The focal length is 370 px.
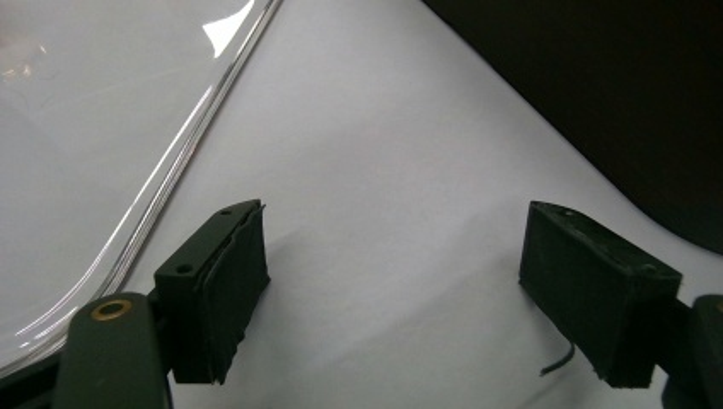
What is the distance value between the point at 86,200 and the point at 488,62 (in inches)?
6.04

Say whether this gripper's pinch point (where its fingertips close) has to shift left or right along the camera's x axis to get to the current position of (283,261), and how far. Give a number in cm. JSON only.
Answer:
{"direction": "left", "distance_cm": 3.3}

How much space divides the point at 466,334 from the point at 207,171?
97 millimetres

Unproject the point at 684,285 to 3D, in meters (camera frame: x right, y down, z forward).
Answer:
(0.092, 0.023, 0.105)

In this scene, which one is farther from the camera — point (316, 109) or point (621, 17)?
point (316, 109)

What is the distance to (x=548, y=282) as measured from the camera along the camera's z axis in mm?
82

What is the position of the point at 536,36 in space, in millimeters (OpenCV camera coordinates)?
(57, -55, 120)

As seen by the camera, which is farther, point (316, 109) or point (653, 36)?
point (316, 109)

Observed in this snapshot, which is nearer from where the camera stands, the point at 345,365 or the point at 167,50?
the point at 345,365

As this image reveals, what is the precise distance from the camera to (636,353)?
0.063 meters

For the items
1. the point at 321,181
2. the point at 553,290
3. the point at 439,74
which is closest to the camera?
the point at 553,290

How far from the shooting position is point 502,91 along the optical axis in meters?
0.141

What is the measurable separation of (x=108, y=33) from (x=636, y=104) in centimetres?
20.1

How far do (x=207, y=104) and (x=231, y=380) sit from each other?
9.8 centimetres

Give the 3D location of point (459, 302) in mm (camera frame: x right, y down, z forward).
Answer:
(27, 27, 104)

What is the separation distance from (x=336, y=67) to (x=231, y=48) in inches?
1.83

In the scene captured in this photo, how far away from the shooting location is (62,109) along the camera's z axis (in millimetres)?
139

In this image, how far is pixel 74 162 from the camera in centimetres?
12.8

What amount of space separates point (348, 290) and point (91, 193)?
92 millimetres

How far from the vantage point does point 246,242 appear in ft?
0.265

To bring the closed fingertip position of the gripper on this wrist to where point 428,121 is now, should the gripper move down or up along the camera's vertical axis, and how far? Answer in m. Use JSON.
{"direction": "up", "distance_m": 0.038}

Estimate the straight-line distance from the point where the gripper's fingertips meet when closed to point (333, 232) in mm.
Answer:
18

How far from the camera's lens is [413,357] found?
0.319 feet

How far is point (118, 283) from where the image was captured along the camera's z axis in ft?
0.352

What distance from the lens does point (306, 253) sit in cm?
11.1

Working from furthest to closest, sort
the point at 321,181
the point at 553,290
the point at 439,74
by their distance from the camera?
the point at 439,74
the point at 321,181
the point at 553,290

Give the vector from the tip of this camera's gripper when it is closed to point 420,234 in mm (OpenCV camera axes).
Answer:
(8, 2, 0)
